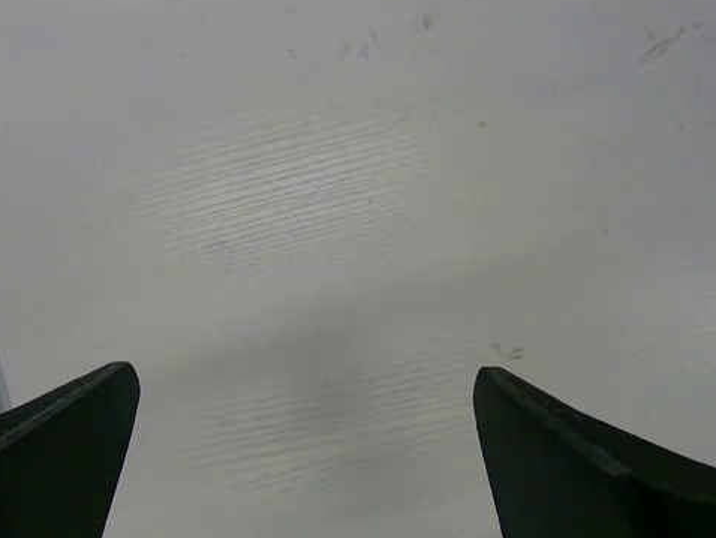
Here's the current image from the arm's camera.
How far away does the spot at pixel (279, 258) sit from the point where this was shot (inches)? Roughly is fine. Tell me briefly.
Somewhere near 13 inches.
What's the distance from my viewpoint to the spot at pixel (327, 152) (inches)? Roughly is fine. Tell me briefly.
Roughly 13 inches.
More than 8 inches between the camera and the spot at pixel (327, 454)?
yep
